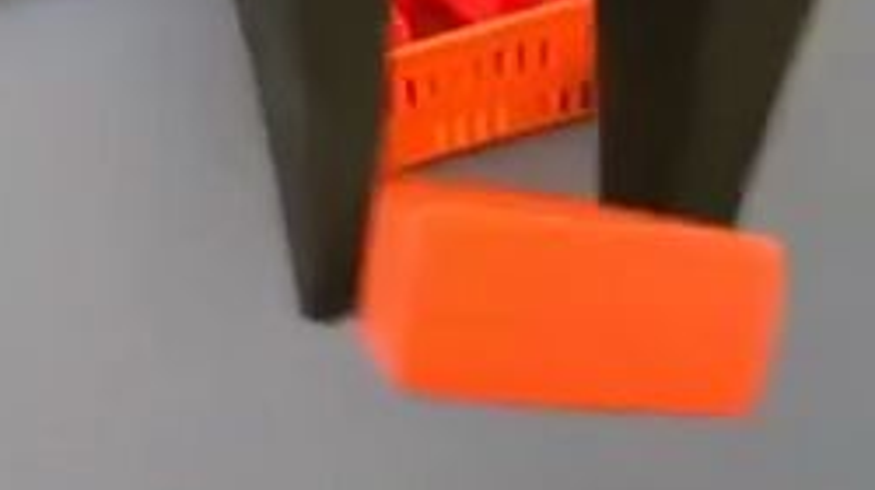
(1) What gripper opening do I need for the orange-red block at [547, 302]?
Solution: The orange-red block at [547, 302] is roughly 1.7 centimeters across.
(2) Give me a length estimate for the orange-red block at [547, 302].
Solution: The object referred to as the orange-red block at [547, 302] is roughly 3.4 centimeters long.
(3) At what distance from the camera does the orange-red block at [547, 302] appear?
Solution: Relative to the camera, the orange-red block at [547, 302] sits at a depth of 9.4 centimeters.
